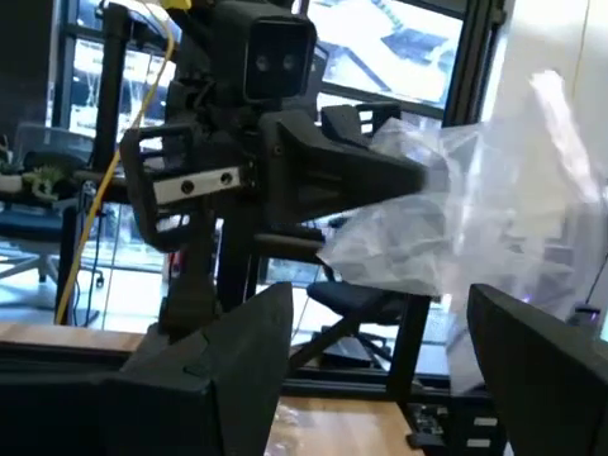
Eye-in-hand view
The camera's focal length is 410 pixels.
<question>Camera distance of the spot at pixel (231, 337)?</question>
<answer>7.4 centimetres.</answer>
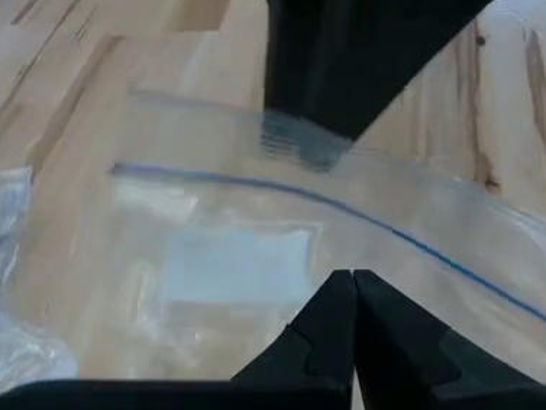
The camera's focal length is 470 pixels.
<question>Camera distance of the spot at pixel (530, 90)?</question>
<answer>24.6 centimetres.</answer>
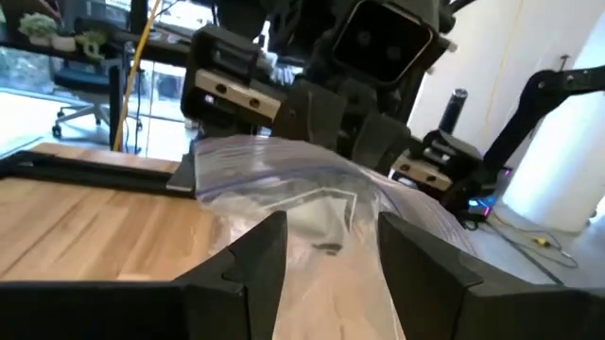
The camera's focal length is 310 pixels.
<question>Camera distance of the spot at pixel (551, 245)?</question>
<answer>255.4 centimetres.</answer>
